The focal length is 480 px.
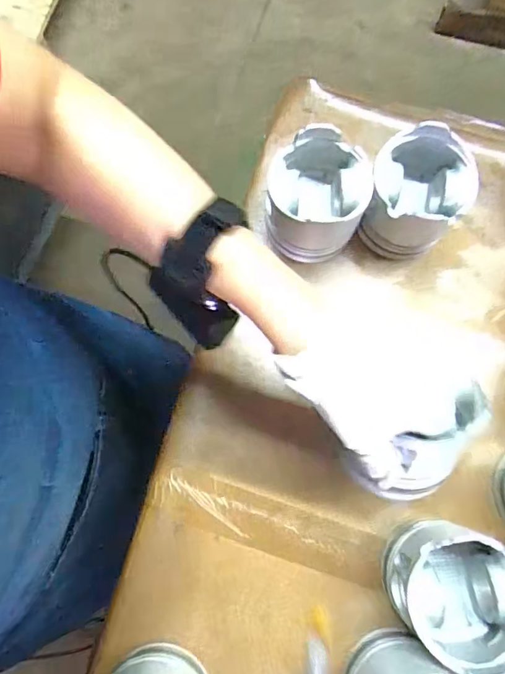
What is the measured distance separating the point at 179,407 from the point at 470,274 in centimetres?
32.1

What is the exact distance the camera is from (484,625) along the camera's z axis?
37.8 centimetres

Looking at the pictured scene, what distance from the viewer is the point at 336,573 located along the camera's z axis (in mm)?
421

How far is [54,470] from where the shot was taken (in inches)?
13.20

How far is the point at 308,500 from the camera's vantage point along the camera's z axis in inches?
17.15

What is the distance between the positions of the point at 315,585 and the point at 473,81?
5.660ft

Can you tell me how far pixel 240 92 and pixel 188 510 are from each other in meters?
1.32

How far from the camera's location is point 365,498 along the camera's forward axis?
1.439ft

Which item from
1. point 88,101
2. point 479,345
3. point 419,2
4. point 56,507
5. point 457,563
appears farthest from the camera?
point 419,2

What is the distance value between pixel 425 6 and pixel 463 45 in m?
0.18

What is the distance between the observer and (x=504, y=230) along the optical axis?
49.4 cm

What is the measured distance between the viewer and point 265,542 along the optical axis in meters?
0.42

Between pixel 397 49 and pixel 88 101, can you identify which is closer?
pixel 88 101

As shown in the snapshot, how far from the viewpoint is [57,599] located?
48.4 cm

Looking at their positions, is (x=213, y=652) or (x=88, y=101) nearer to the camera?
(x=88, y=101)

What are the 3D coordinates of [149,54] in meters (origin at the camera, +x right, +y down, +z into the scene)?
(-0.308, -0.844, 1.430)

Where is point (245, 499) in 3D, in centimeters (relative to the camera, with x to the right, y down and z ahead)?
(-0.6, 14.7, 43.3)

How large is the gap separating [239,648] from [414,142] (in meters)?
0.47

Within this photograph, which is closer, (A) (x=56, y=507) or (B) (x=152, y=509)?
(A) (x=56, y=507)

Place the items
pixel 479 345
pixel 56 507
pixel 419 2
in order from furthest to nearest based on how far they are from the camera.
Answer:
pixel 419 2
pixel 479 345
pixel 56 507

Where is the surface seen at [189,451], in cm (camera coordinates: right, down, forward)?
(-5.8, 10.7, 44.6)

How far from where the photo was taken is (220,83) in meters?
1.41

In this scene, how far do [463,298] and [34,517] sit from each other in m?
0.42
